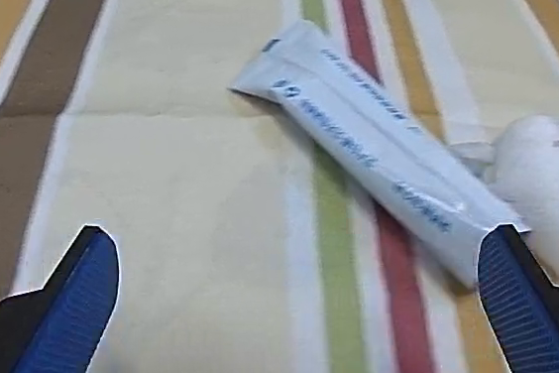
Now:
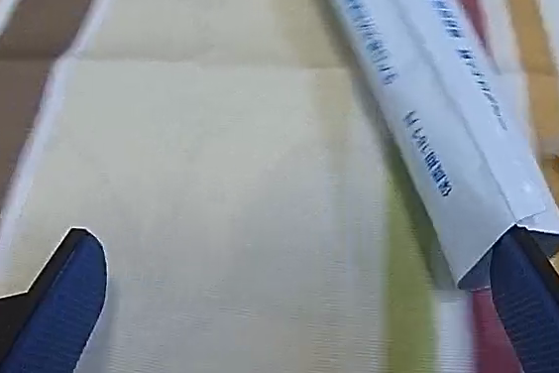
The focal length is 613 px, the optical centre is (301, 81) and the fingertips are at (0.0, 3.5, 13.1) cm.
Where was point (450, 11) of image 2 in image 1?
[360, 75]
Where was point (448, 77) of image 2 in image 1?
[381, 121]
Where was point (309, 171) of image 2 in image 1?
[264, 190]
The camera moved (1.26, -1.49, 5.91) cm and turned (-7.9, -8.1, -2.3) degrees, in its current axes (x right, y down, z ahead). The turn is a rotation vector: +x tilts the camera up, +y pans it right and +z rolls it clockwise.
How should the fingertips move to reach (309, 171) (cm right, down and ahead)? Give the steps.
Same point in image 1: (264, 190)
Lens distortion: small
Without the rotation = (264, 190) rotated by (7.9, 8.1, 2.3) degrees = (348, 105)
Shift in y = 105 - 171 = -66 px
Pixels from centre = 105 - 81 = 24 px
Depth = (focal length * move down - pixels from centre * move ahead) / shift = (613 * (-1.49) - 24 * 5.91) / (-66) = (-913.37 - 141.84) / (-66) = -1055.21 / (-66) = 16.0 cm
Right of the camera = (x - centre x) * depth / focal length = (309 - 301) * 16.0 / 613 = 0.2 cm
Down from the camera = (y - centre y) * depth / focal length = (171 - 81) * 16.0 / 613 = 2.3 cm
Offset = (right, down, depth) - fingertips = (0.2, 2.3, 16.0) - (0.0, 3.5, 13.1) = (0.2, -1.2, 2.9) cm
Is that point where the fingertips would close? no
